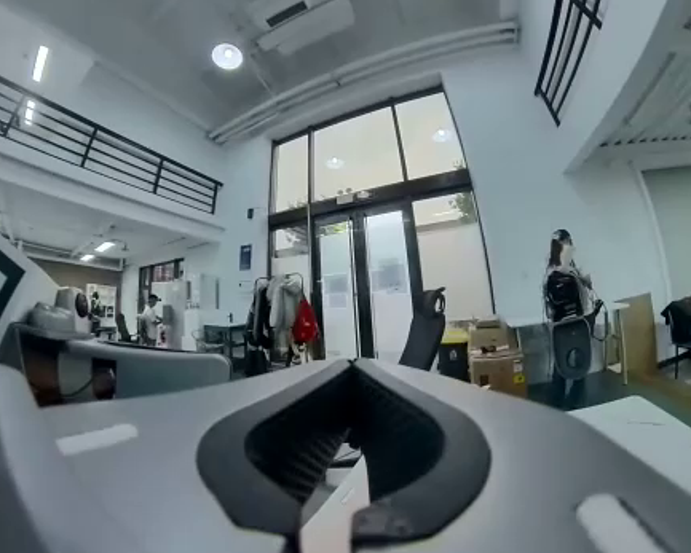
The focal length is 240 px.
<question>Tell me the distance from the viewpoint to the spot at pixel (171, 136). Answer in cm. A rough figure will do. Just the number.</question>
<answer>341</answer>
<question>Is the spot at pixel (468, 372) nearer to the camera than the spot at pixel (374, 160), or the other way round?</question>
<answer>spot at pixel (468, 372)</answer>
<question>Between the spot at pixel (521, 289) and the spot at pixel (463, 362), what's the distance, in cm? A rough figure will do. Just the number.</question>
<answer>104</answer>
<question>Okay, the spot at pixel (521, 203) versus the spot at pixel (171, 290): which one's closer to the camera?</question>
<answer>spot at pixel (521, 203)</answer>
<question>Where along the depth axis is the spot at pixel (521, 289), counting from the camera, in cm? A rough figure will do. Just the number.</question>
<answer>234</answer>
